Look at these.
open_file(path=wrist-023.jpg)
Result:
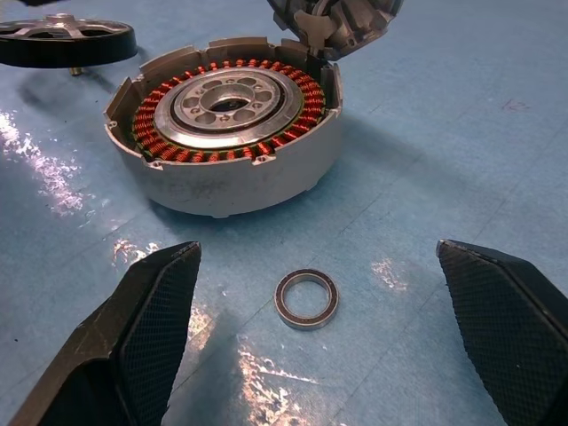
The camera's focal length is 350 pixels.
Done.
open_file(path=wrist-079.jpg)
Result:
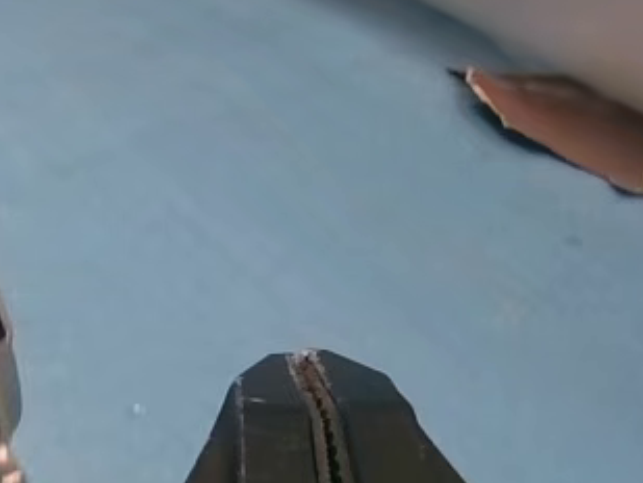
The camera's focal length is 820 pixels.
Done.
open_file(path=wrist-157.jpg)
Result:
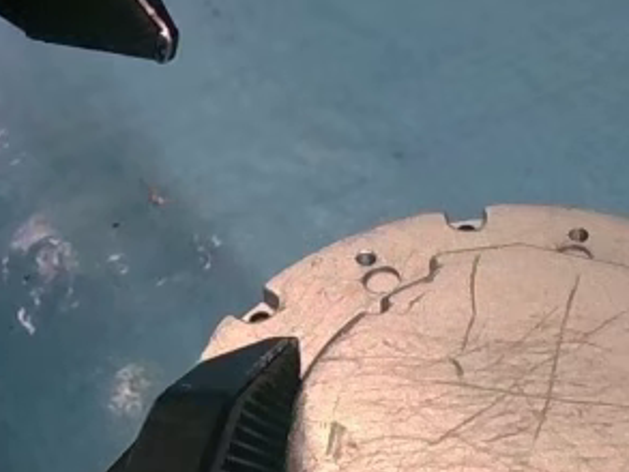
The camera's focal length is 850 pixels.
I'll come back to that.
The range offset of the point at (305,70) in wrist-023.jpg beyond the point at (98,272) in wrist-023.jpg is 33 millimeters.
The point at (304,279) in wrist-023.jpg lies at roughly 120 millimeters from the camera.
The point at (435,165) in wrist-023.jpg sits 151 millimeters from the camera.
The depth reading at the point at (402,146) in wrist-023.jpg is 160 millimeters.
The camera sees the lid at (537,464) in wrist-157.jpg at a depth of 88 millimeters.
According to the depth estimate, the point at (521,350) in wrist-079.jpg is 335 millimeters from the camera.
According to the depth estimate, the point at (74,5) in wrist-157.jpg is 155 millimeters from the camera.
